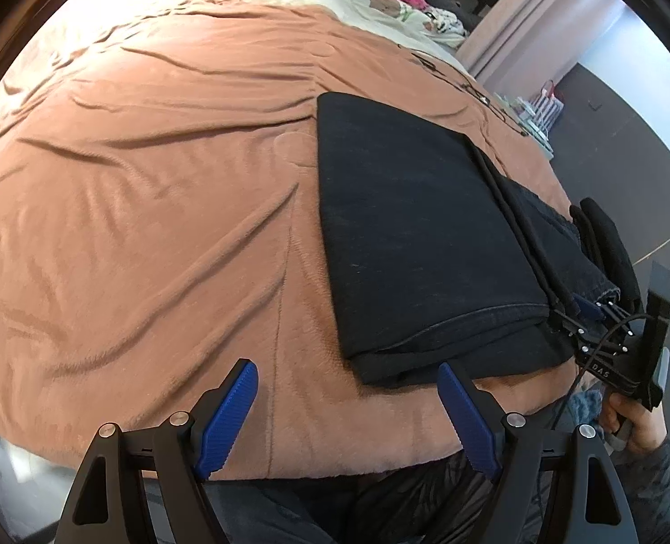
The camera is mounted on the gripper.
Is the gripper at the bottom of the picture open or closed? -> The gripper is open.
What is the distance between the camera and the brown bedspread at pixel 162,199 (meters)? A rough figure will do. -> 0.15
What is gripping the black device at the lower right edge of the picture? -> A person's hand
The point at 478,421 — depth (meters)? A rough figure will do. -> 0.07
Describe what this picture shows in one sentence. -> A gripper with blue-padded fingers faces a bed with a brownish-orange cover and folded black clothing on it, while a person's hand holds another gripper device at the right.
